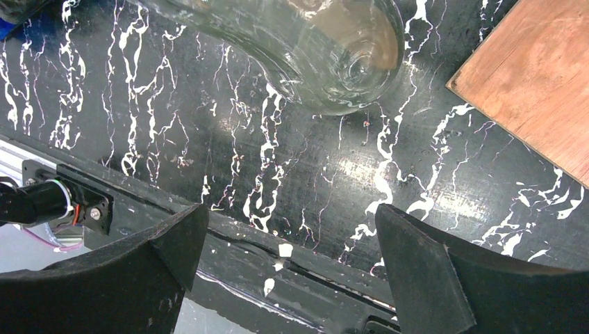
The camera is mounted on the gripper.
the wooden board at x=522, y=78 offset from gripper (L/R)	right 193 mm
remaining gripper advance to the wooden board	134 mm
